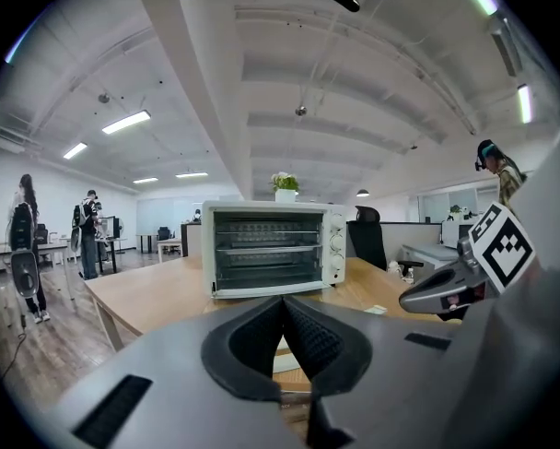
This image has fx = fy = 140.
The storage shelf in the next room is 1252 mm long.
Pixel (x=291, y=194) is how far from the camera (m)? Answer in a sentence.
As far as I can tell, pixel (x=291, y=194) is 0.50 m from the camera.
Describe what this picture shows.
A wide-angle view from a gripper shows a wooden table with a white countertop appliance on it, in a bright open office with several people in the background.
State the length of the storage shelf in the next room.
1252 mm
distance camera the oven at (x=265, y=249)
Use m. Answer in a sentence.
The camera is separated from the oven at (x=265, y=249) by 0.37 m.
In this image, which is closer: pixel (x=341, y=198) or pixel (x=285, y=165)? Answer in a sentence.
Checking pixel (x=341, y=198) against pixel (x=285, y=165), the one with less depth is pixel (x=285, y=165).
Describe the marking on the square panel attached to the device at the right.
It has a black-and-white blocky pattern like a fiducial marker.
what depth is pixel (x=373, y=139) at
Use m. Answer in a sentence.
The distance between the camera and pixel (x=373, y=139) comes out to 3.35 m.
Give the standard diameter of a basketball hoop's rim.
18 inches (about 46 cm)
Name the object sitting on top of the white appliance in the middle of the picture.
It is a small potted plant in a white pot.
